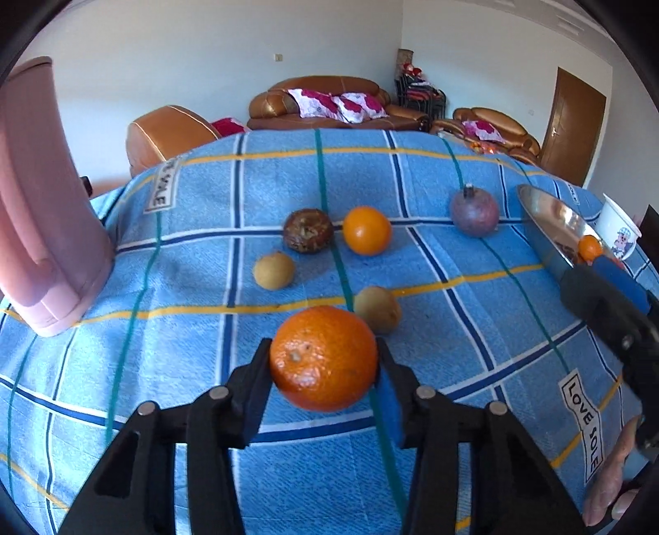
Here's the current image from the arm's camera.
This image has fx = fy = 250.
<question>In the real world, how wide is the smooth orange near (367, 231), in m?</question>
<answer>Around 0.038 m, I'd say.</answer>
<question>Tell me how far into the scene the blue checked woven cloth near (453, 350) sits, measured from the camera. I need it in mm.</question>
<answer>It's about 137 mm away.</answer>
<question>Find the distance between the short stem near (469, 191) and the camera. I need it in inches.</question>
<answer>7.4 in or so.</answer>
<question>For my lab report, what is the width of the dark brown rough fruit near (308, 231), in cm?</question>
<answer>Just about 3.9 cm.</answer>
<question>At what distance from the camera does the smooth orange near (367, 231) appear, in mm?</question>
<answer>It's about 177 mm away.</answer>
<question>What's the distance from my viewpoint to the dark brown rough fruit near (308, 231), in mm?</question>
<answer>About 186 mm.</answer>
